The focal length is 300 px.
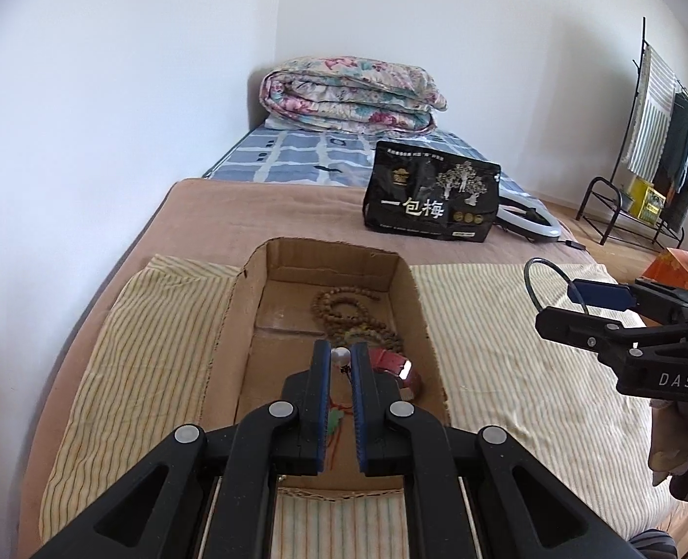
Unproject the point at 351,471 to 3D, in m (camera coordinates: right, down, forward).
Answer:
(0.007, 0.156, 0.209)

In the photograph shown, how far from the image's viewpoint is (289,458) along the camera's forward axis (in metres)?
0.061

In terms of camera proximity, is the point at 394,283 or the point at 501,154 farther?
the point at 501,154

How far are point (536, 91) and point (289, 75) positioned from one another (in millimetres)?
1528

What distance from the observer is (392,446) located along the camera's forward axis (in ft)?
0.216

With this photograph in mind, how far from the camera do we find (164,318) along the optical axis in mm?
299

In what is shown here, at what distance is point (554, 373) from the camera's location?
30.2 centimetres

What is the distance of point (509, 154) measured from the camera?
163.4 centimetres

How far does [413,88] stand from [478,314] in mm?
979

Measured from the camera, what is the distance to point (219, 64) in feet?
2.040

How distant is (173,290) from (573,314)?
393mm

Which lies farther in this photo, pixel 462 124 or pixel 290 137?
pixel 462 124

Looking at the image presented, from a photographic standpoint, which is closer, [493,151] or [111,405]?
[111,405]

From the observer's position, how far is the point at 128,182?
0.376m

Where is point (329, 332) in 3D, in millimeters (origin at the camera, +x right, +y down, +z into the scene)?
(-15, 56, 315)

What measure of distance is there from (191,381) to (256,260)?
0.474 ft

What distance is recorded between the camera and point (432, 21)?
1121 millimetres

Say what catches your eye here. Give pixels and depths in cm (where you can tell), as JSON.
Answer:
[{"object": "folded floral quilt", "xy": [351, 96], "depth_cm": 101.7}, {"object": "brown bead necklace", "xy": [351, 312]}, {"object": "clothes rack", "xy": [655, 126]}, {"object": "open cardboard box", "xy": [410, 288], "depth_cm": 31.4}, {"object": "white bead", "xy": [339, 355]}, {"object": "red bangle", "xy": [400, 367]}]
